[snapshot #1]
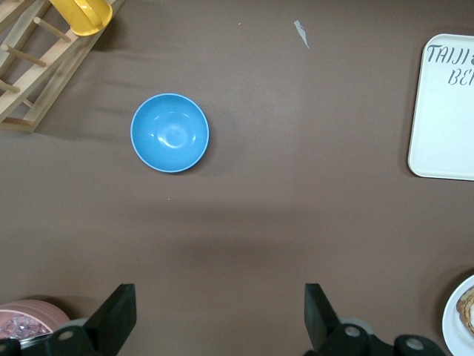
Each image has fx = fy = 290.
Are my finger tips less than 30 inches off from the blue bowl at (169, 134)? yes
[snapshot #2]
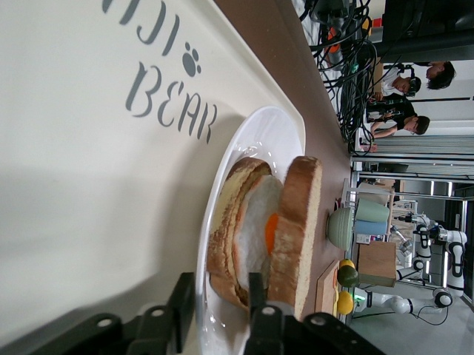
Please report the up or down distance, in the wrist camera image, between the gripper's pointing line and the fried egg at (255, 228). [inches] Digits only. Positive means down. -1.0
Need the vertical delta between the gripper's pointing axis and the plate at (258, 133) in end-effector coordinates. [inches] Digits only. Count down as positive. -3.7
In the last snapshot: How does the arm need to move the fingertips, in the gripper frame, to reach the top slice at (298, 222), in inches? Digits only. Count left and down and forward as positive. -1.8, -1.4, 0.6
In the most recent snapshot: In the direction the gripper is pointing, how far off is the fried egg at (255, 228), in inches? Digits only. 1.6
